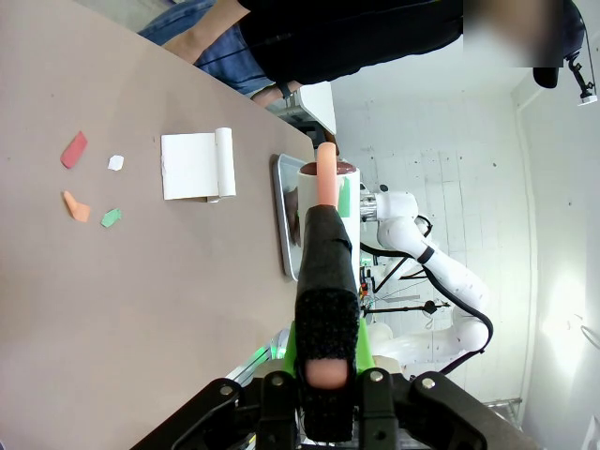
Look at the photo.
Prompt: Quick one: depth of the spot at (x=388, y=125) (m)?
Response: 3.717 m, roughly.

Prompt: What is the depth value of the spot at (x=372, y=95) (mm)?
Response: Depth: 3568 mm.

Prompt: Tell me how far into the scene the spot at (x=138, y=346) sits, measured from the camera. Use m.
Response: Looks like 0.410 m.

